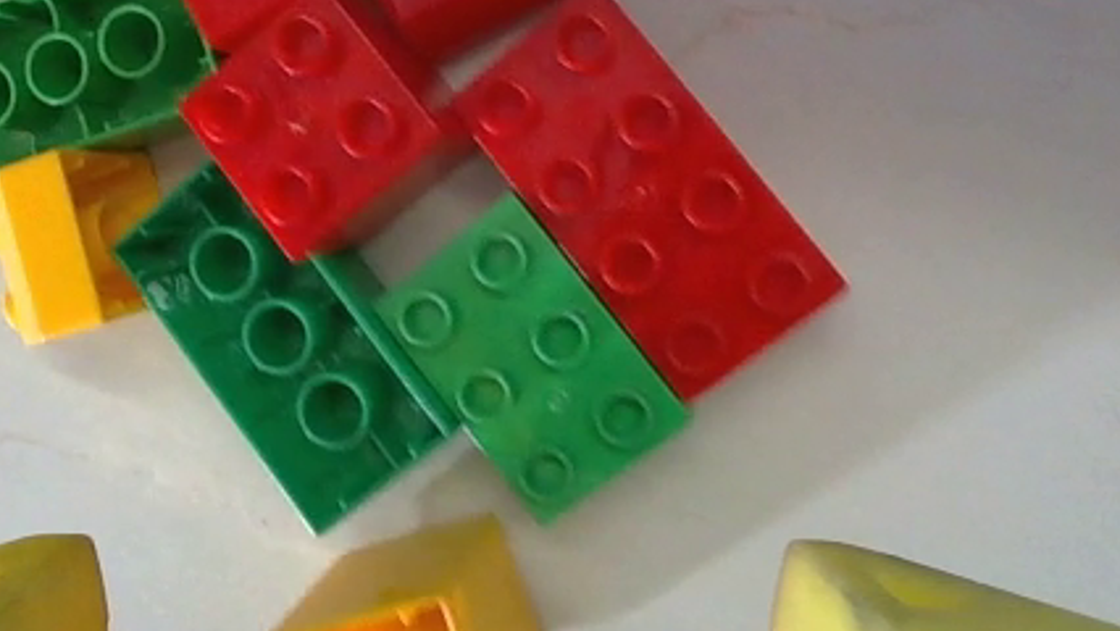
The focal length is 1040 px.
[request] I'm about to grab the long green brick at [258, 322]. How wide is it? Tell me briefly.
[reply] Best guess: 3 cm.
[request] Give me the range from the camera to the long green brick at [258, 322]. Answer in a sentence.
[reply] It's roughly 18 cm from the lens.
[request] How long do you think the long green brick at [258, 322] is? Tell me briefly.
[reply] About 6 cm, I think.
